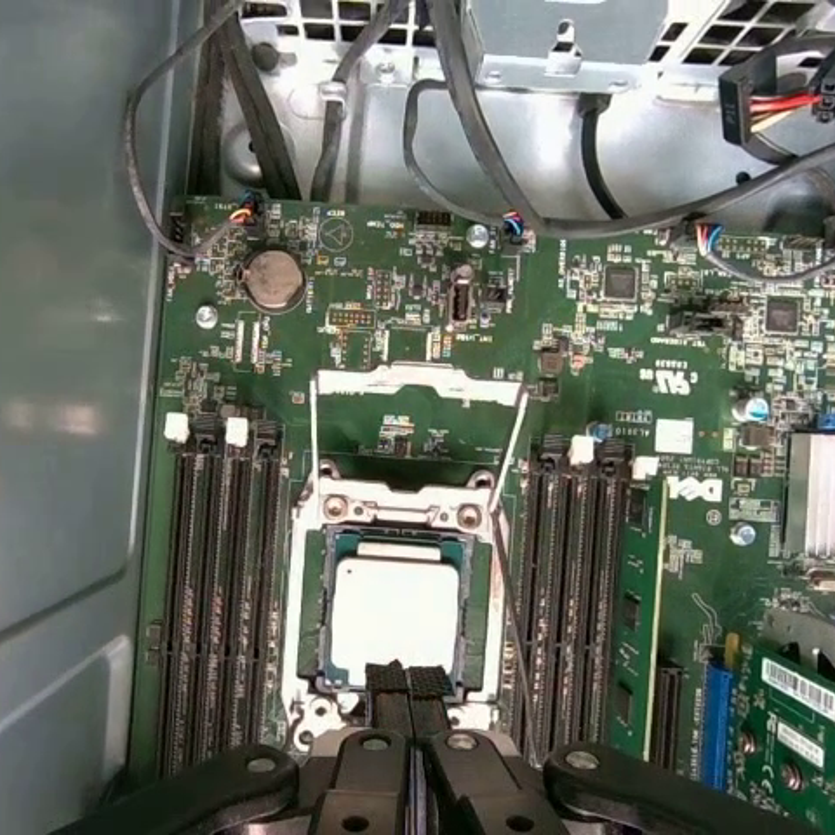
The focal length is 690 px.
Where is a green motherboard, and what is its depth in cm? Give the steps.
Location: (670, 374)
Endpoints: (149, 492), (786, 503)
Apparent span = sqrt((786 - 149)**2 + (503 - 492)**2) = 637 px
Physical span ~ 22.6 cm
Depth = focal length * physical span / apparent span = 690 * 22.6 / 637 = 24.5 cm
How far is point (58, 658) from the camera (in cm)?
18.8
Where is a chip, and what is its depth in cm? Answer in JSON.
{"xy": [783, 312], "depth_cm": 24.2}
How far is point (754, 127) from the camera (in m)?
0.21
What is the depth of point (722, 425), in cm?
24.2
